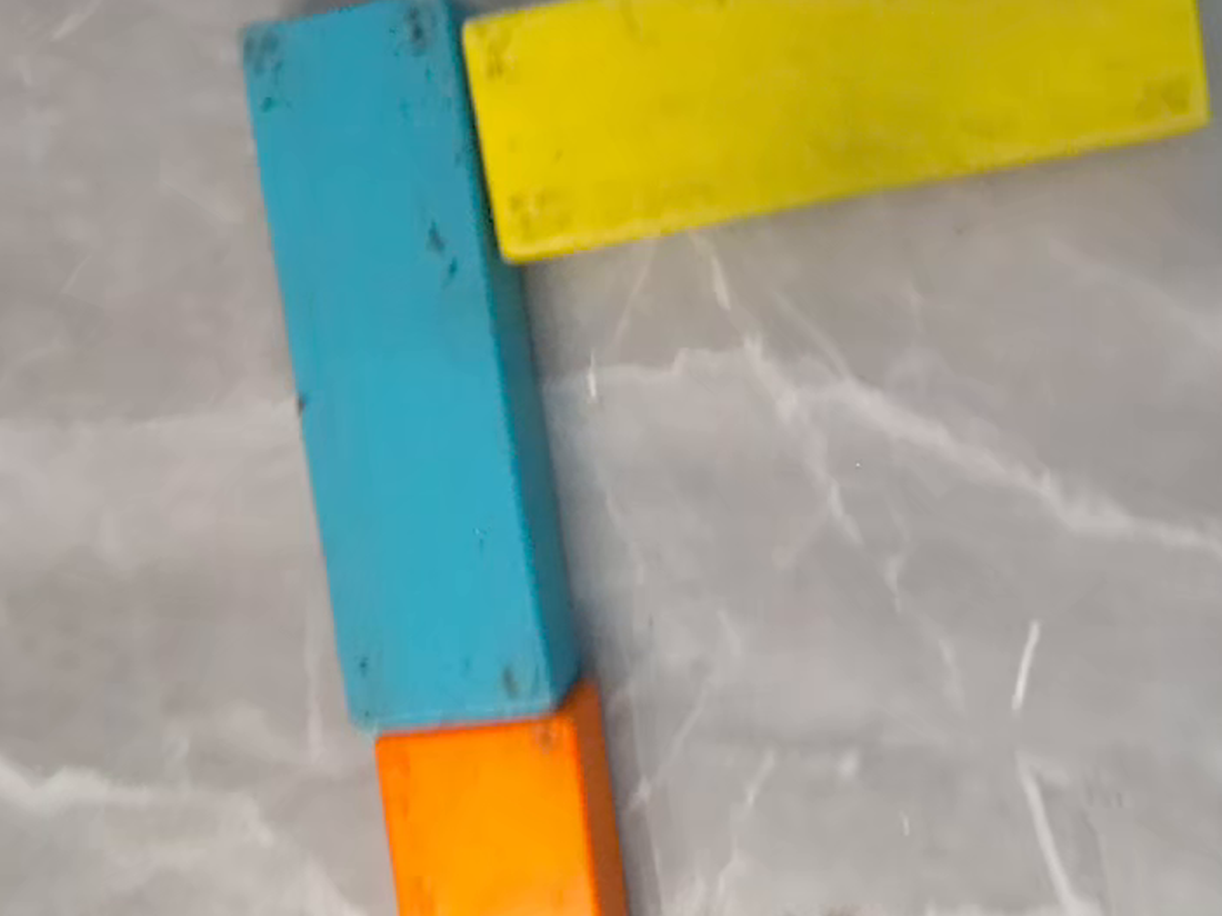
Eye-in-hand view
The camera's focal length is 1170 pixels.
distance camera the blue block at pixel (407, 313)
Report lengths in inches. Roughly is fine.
~6 inches
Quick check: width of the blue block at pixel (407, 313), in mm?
~31 millimetres
